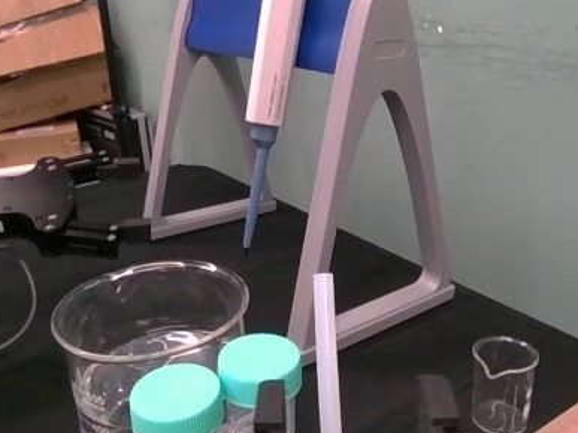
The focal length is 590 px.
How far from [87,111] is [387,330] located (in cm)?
161.8

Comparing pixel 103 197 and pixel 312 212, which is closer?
pixel 312 212

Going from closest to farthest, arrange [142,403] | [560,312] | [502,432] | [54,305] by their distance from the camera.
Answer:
[142,403], [502,432], [54,305], [560,312]

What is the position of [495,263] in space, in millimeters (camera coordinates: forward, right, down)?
(835, 297, 68)

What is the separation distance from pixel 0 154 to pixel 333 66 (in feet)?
5.096

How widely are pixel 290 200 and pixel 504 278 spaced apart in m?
0.522

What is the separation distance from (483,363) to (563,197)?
441 mm

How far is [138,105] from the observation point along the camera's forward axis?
1.878m

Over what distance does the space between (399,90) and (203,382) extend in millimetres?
262

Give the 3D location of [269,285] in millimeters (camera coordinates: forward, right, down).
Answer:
(553, -18, 64)

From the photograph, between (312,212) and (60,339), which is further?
(312,212)

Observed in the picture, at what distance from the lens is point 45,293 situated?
55.9 cm

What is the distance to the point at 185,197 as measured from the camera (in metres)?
0.783

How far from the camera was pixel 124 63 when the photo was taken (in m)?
1.883

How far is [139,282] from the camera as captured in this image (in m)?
0.336

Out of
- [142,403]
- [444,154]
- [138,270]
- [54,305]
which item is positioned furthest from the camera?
[444,154]

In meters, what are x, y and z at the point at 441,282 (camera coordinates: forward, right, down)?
(0.503, 0.131, 0.057)

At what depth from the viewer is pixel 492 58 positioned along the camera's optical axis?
746mm

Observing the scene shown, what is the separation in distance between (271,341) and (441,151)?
0.670 m

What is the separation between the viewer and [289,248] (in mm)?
622

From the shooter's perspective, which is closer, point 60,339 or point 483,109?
point 60,339

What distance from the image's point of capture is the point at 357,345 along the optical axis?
0.458m

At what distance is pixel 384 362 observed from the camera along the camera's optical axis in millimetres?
438
